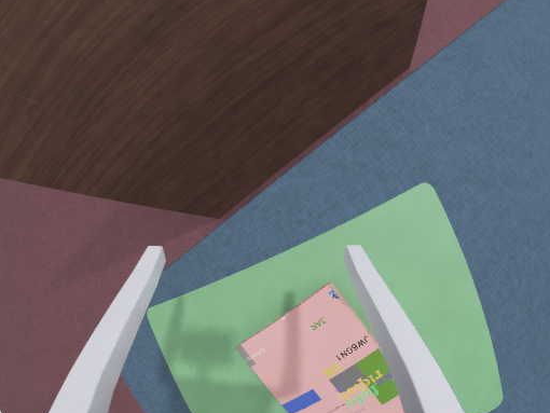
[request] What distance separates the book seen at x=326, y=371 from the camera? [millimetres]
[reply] 258mm from the camera.
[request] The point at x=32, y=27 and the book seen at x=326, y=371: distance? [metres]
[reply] 0.524m or so.
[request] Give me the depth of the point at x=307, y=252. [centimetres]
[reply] Looks like 29.4cm.
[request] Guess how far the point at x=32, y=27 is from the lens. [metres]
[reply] Somewhere near 0.213m.
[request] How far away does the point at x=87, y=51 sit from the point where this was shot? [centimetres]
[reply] Its depth is about 30.2cm.
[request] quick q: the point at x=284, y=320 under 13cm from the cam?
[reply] nope
